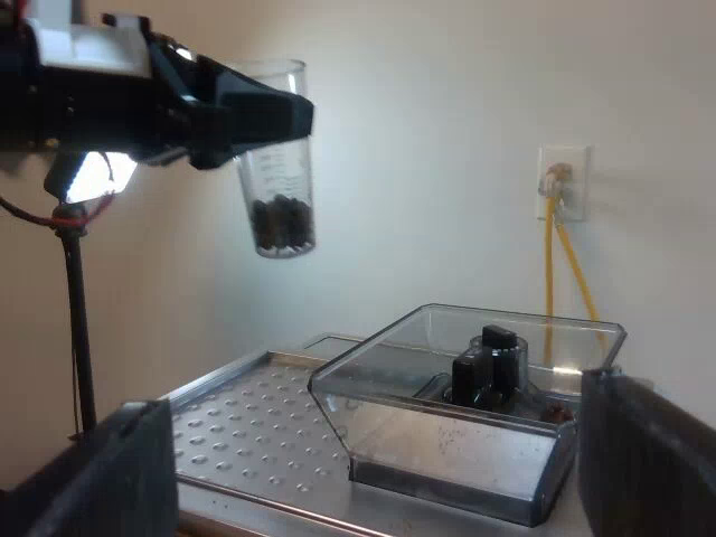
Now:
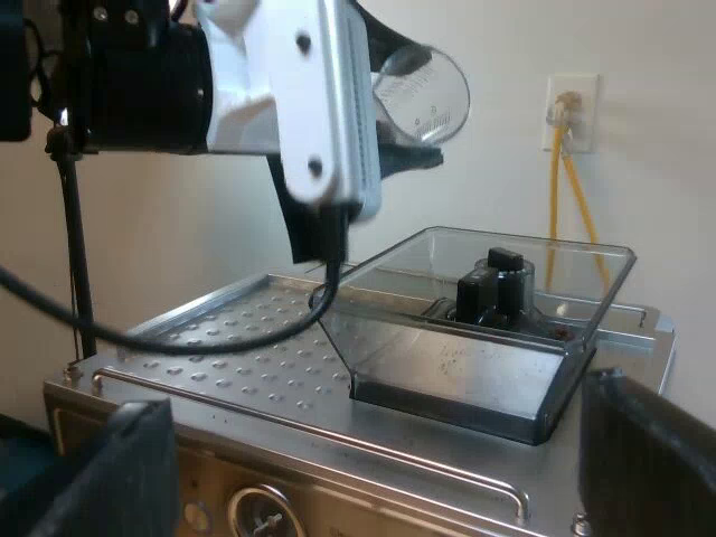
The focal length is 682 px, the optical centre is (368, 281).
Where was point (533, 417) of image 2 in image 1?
[530, 499]
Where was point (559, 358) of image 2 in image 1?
[553, 440]
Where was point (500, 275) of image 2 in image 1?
[494, 353]
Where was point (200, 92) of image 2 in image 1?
moved
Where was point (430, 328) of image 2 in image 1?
[425, 411]
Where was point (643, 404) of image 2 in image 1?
on the gripper
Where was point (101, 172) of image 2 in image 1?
[105, 247]
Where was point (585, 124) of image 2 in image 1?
[577, 194]
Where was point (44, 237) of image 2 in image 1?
[47, 311]
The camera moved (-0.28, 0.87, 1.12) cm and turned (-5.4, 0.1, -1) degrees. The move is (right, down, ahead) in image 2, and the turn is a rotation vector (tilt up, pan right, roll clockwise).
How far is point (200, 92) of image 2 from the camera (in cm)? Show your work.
In image 1: it moved, so can't triangulate
Estimated depth: about 30.6 cm
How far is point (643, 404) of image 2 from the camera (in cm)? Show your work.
In image 1: it moves with the camera, so can't triangulate
Estimated depth: about 9.3 cm
